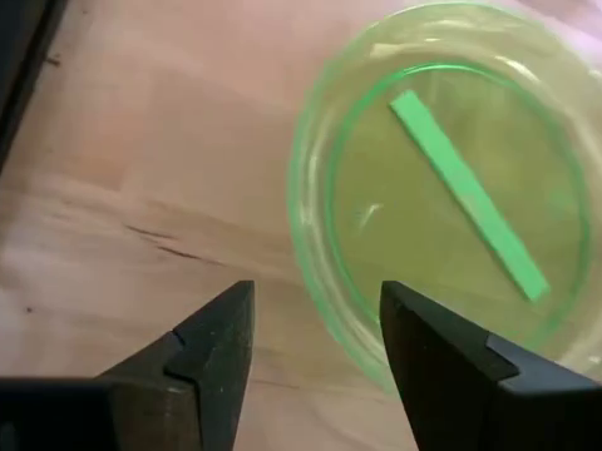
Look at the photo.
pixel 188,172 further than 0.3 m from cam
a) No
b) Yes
a
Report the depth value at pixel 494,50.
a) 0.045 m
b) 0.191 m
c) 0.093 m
b
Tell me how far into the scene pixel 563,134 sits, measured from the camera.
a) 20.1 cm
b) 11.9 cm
a
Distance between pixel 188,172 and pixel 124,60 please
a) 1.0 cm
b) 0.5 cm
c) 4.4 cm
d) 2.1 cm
c
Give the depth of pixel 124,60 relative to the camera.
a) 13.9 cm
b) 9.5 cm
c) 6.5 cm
a
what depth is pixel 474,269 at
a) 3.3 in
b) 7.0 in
b
